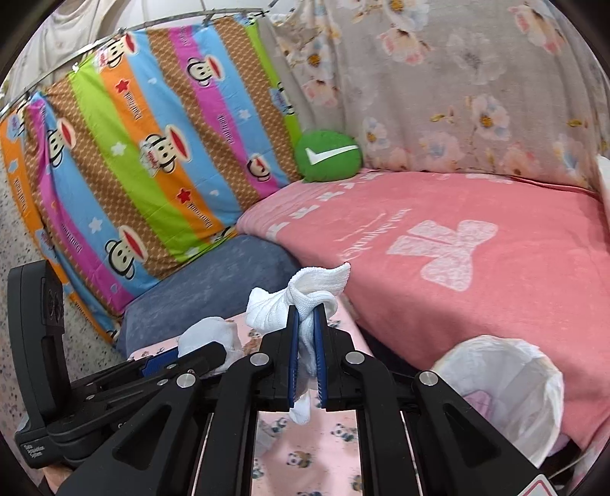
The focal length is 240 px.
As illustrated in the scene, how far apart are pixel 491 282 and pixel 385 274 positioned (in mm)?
220

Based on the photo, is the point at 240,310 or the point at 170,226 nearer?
the point at 240,310

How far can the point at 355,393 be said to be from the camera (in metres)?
0.07

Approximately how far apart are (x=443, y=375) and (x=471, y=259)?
0.813 feet

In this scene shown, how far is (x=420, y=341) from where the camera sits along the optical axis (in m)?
0.43

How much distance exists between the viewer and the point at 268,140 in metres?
1.07

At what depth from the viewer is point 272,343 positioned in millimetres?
90

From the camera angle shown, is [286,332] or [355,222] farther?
[355,222]

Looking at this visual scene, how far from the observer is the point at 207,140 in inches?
34.09

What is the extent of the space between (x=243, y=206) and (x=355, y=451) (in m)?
1.06

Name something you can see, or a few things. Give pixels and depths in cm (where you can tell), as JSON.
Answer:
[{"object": "pink blanket", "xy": [477, 244], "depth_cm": 42.7}, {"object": "floral cover", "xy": [458, 95], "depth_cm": 56.1}, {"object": "blue cushion", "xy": [214, 279], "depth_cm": 80.9}, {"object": "lined waste bin", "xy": [507, 385]}, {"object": "cartoon-monkey sheet", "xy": [145, 153], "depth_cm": 71.2}, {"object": "white sock", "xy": [305, 301], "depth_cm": 11.5}]

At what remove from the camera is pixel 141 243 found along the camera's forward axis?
812 millimetres

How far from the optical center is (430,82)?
60.4 centimetres

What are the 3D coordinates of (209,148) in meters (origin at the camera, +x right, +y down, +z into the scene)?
(-0.420, -0.467, 0.884)

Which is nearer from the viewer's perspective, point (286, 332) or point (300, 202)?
point (286, 332)

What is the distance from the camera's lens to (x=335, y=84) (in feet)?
3.00

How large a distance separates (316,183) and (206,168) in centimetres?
55.4

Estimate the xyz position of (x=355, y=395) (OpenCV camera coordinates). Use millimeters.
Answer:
(16, 45, 66)
